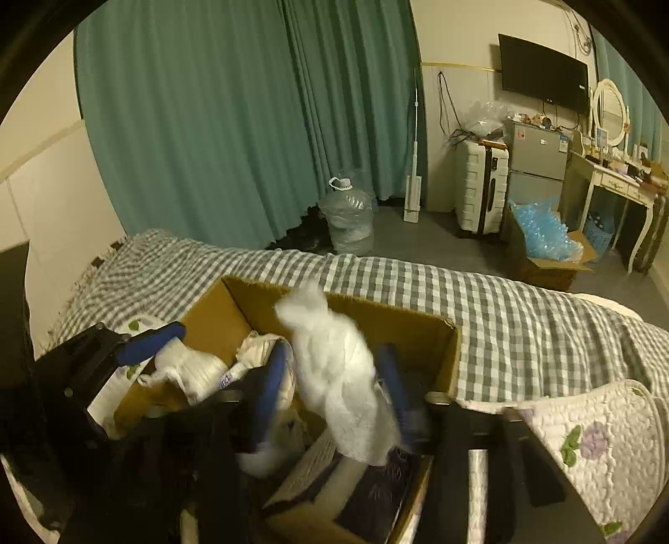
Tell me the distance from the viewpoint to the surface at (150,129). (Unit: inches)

27.5 inches

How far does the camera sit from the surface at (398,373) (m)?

0.096 meters

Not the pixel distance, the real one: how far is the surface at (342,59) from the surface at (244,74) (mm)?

787 millimeters

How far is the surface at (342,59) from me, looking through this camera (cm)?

136.8 centimeters

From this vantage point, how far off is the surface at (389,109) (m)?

1.553 meters

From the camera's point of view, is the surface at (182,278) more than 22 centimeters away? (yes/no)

Yes

